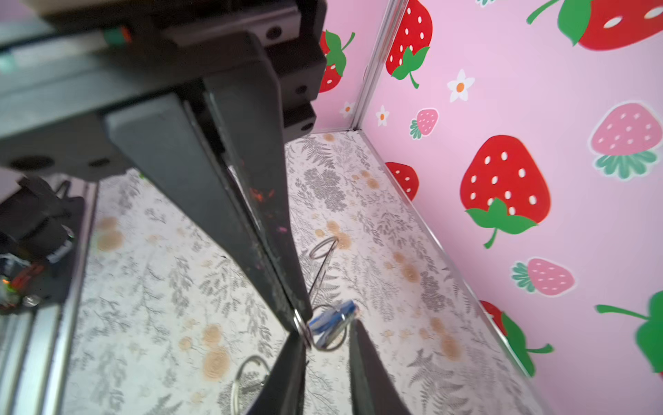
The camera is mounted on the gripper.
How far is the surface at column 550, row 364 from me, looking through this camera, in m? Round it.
I'd say 0.45 m.

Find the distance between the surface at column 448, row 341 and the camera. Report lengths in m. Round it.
Looks like 0.46 m.

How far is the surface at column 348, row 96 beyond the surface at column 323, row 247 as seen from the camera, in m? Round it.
0.27 m farther.

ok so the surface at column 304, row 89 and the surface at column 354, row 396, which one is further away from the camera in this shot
the surface at column 304, row 89

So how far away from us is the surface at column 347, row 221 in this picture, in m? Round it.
Roughly 0.59 m.

